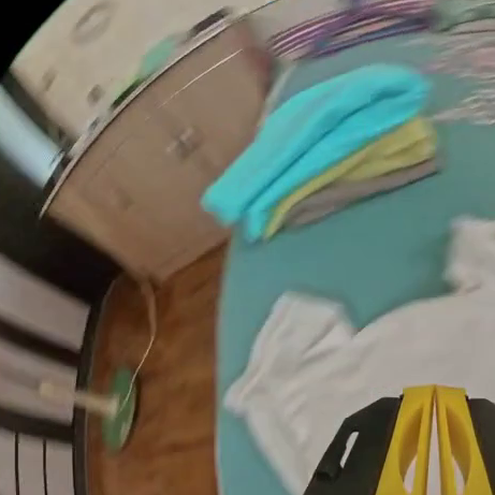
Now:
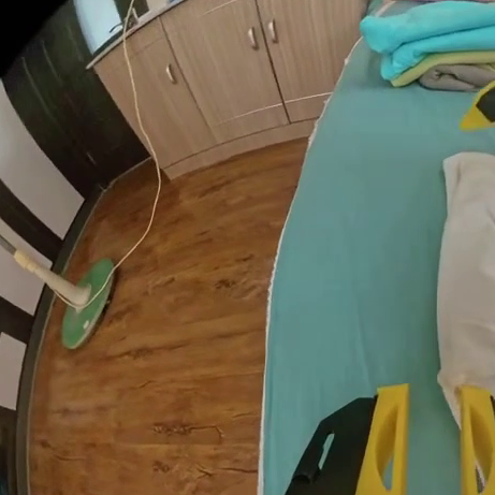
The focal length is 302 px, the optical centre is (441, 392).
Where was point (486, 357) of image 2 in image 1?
out of view
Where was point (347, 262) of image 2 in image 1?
[255, 474]
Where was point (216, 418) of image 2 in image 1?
out of view
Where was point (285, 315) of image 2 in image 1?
out of view
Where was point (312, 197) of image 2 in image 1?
[226, 409]
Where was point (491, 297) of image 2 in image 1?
out of view
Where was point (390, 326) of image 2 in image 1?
out of view
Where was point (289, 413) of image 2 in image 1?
out of view
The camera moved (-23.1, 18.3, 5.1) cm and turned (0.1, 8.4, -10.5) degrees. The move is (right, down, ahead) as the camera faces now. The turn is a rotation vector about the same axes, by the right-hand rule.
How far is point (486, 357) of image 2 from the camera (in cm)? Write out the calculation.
In image 1: out of view, so can't triangulate
Depth by eye ~ 23.8 cm
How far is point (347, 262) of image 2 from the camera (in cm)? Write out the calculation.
In image 1: (255, 474)
Lens distortion: too large to triangulate
Depth by eye ~ 26.3 cm
